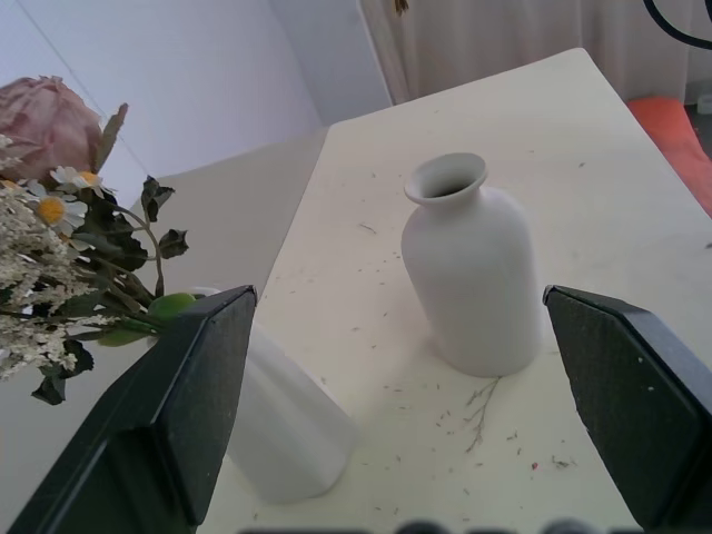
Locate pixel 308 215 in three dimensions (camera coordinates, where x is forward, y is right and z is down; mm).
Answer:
(571, -64, -71)

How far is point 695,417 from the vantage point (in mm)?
60

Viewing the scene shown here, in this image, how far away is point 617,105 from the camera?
49.5cm

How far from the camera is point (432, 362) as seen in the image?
0.328m

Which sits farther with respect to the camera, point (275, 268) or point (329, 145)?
point (329, 145)

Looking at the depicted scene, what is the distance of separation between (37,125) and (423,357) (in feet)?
0.890

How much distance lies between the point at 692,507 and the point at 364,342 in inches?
12.11

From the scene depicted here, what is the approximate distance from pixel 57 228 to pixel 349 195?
437 mm

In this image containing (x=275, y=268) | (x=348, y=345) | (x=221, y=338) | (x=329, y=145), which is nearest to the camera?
(x=221, y=338)

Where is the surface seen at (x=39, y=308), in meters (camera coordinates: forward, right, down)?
(0.157, -0.115, 0.014)

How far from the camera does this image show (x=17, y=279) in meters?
0.138

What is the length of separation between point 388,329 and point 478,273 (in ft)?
0.463

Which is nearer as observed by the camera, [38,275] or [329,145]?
[38,275]

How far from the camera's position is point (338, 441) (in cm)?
28.4

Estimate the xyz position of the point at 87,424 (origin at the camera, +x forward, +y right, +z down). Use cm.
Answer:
(6.0, -3.7, 2.1)

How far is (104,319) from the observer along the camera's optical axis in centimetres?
18.4

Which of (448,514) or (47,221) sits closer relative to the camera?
(47,221)

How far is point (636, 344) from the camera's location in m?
0.071

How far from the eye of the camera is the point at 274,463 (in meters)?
0.258

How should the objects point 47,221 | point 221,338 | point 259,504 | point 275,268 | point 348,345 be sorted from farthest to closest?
point 275,268 → point 348,345 → point 259,504 → point 47,221 → point 221,338

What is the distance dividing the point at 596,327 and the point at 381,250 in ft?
1.219

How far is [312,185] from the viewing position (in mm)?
635

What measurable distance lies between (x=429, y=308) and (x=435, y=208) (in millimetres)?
69
